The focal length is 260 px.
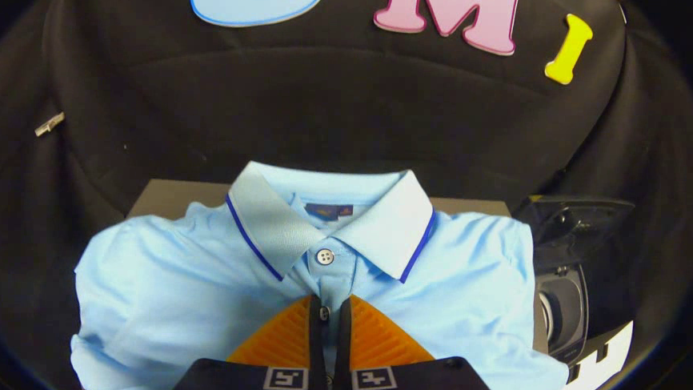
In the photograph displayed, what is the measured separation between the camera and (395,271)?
0.16 meters

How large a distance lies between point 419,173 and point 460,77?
14.41 inches

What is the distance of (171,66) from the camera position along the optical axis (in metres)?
0.44

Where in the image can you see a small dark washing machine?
(567, 314)

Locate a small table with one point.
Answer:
[160,198]

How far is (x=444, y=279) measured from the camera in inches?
6.61

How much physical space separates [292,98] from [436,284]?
0.55 meters

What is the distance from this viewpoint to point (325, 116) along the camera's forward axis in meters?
0.62

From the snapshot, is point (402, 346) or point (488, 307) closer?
point (402, 346)

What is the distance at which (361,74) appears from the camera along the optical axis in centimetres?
53.3

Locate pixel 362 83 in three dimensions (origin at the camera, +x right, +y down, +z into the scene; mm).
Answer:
(40, -293, 553)

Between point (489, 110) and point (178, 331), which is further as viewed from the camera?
point (489, 110)

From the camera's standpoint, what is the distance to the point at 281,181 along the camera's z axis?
0.21 metres

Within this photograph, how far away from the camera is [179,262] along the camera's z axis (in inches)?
6.17

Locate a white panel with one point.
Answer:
[597,370]

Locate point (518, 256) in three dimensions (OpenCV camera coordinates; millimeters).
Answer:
(147, 59, 183)

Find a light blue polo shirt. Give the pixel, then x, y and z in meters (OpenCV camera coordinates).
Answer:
(175, 298), at (-0.116, 0.081, 0.138)

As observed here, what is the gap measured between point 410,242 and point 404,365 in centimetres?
11.5

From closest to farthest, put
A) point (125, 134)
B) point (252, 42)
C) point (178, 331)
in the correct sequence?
point (178, 331), point (252, 42), point (125, 134)

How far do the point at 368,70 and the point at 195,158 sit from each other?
1.814 ft

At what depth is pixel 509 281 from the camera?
0.553 ft
